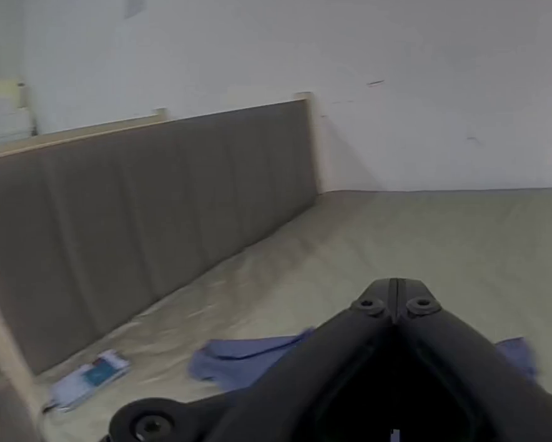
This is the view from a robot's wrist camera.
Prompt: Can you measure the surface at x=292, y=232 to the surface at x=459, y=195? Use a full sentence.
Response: Between the surface at x=292, y=232 and the surface at x=459, y=195, the distance is 21.7 inches.

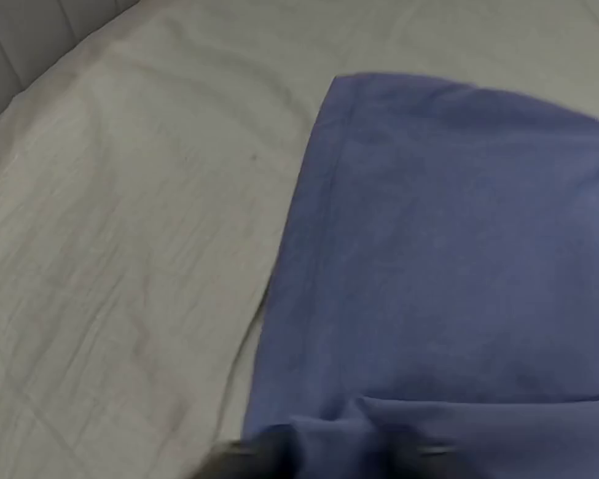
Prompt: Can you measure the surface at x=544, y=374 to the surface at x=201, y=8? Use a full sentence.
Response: Between the surface at x=544, y=374 and the surface at x=201, y=8, the distance is 22.6 inches.

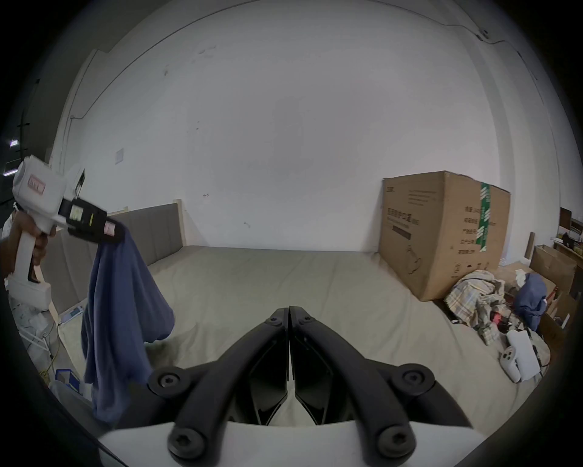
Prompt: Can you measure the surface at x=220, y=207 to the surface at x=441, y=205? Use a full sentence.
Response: Between the surface at x=220, y=207 and the surface at x=441, y=205, the distance is 50.7 inches.

